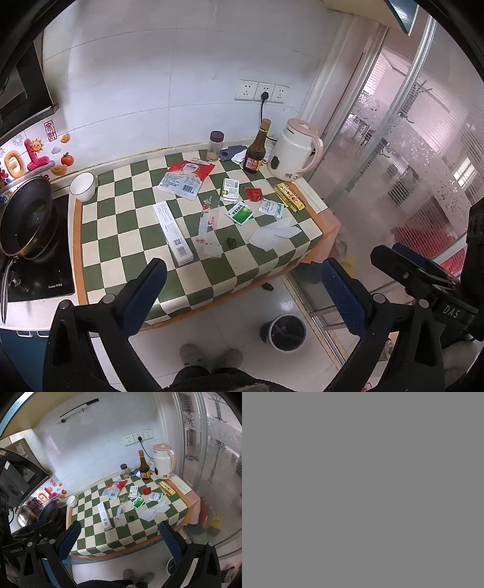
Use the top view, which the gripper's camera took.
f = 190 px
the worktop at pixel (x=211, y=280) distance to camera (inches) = 16
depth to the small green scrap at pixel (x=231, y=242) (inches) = 20
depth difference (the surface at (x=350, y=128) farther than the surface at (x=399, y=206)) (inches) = 6
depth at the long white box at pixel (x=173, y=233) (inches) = 18
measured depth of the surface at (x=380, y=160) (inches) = 25
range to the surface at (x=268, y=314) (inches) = 42
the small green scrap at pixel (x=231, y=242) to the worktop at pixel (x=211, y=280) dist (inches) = 5
